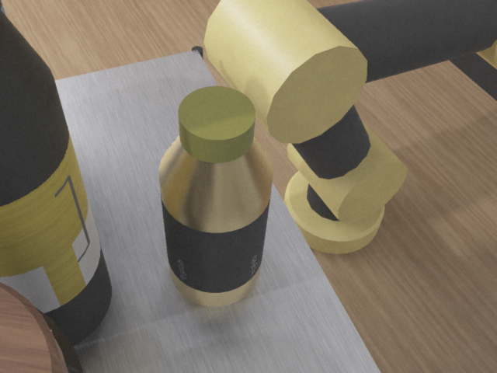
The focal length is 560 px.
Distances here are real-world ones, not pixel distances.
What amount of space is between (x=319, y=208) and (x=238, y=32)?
28.2 centimetres

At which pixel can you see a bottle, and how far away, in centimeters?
[215, 197], 22.6 centimeters

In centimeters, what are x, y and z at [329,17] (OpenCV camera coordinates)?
(6.4, -13.3, 44.2)

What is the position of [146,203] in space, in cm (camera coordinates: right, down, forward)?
(-6.0, 1.0, 33.1)

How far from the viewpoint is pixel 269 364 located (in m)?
0.274

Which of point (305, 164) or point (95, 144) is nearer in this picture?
point (95, 144)

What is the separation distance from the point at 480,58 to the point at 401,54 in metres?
1.637

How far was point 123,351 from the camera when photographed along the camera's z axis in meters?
0.274

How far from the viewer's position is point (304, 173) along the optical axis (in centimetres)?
62.5

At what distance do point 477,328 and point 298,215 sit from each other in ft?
0.759

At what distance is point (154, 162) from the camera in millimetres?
350

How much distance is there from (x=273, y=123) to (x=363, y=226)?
0.275 m

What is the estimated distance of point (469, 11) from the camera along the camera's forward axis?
20.54 inches

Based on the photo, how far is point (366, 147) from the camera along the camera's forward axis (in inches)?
22.32

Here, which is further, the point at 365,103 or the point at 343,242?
the point at 365,103

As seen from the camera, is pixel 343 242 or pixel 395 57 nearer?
pixel 395 57

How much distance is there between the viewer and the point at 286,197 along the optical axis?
675 millimetres

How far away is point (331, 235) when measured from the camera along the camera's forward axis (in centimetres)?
64.0
